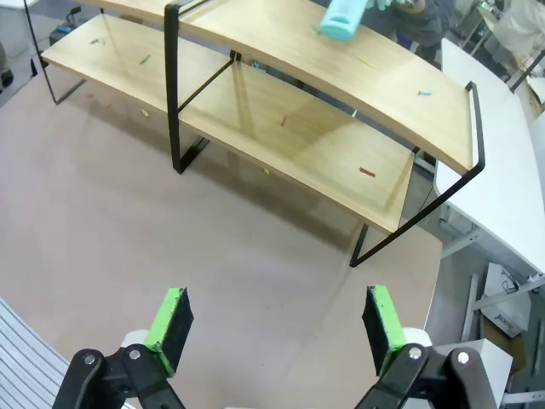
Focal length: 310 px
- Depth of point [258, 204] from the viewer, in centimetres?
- 61.0 centimetres
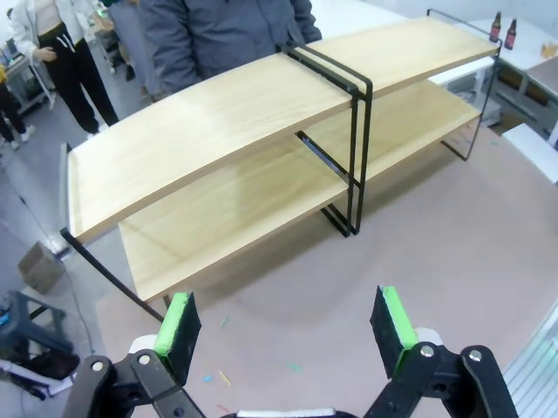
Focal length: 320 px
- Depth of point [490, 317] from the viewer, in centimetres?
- 50.8 centimetres
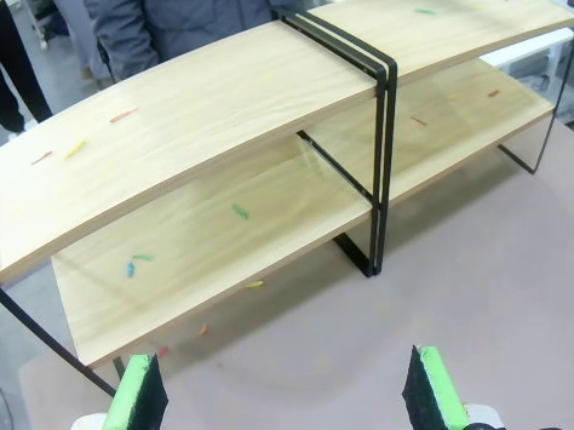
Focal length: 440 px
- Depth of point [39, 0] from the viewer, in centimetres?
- 337.6 centimetres
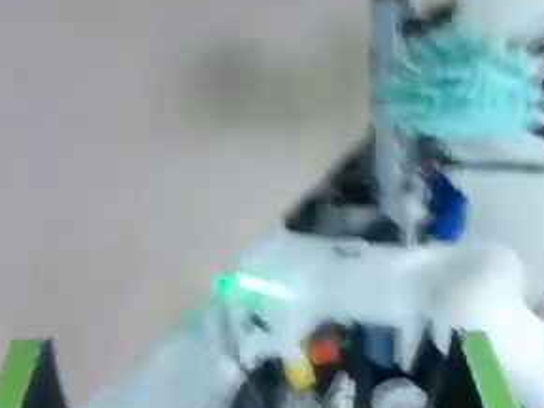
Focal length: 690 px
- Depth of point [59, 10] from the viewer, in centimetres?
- 37.4 centimetres
